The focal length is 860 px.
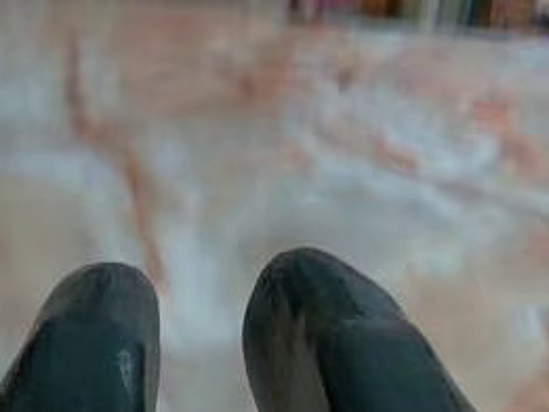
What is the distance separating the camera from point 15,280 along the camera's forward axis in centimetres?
43.4

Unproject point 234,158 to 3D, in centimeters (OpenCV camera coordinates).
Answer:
(-2.8, -3.2, 57.7)

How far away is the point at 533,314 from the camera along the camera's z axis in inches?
17.34

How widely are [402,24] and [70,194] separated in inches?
31.83

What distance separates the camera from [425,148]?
2.000ft

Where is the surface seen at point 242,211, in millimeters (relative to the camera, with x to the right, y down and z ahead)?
(-20, 3, 515)

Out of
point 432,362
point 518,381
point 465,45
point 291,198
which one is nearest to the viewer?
point 432,362

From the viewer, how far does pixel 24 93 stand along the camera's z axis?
671 mm

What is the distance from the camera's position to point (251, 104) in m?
0.670

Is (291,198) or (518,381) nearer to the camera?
(518,381)

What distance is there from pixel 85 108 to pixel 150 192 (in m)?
0.153

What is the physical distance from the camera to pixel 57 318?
0.086 metres

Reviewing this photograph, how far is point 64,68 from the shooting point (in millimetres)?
726

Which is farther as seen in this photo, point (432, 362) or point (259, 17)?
point (259, 17)

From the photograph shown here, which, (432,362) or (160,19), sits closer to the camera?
(432,362)

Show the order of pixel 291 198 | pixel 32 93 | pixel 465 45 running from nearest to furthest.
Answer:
1. pixel 291 198
2. pixel 32 93
3. pixel 465 45

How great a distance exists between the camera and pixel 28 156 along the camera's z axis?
567mm

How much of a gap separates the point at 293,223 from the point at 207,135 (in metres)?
0.137

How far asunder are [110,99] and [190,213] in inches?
7.64

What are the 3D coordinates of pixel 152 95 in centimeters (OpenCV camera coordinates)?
(-9.8, -8.8, 67.6)

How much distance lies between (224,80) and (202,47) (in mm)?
90

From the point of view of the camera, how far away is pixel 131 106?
65.6cm
